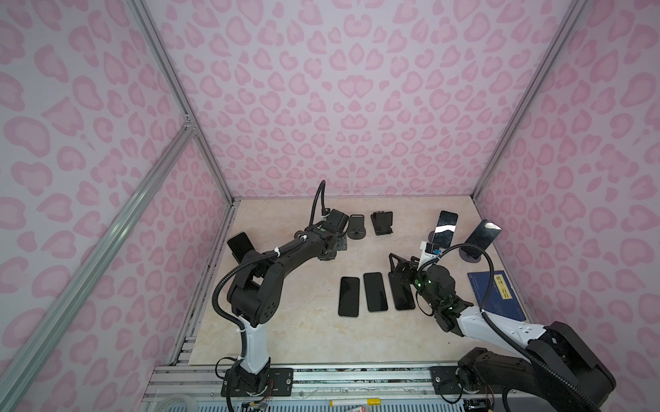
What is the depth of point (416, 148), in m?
1.068
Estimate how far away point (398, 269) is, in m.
0.765
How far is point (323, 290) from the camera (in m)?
0.934
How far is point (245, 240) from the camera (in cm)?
93.7
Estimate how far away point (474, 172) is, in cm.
117.4
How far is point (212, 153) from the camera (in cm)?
105.5
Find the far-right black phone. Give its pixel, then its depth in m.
(483, 235), 0.942 m
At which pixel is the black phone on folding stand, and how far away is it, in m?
(401, 290), 1.022 m
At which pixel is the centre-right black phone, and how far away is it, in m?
(375, 290), 0.929 m
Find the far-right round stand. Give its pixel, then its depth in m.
(466, 256), 1.026 m
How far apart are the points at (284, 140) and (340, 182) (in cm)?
31.4
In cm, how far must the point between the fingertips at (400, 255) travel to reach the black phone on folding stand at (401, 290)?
22.9
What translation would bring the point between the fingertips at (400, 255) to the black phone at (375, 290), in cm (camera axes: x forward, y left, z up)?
6.6, 7.5, -13.4
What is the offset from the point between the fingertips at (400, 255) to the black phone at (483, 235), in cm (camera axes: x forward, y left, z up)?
8.0, -32.1, 6.3
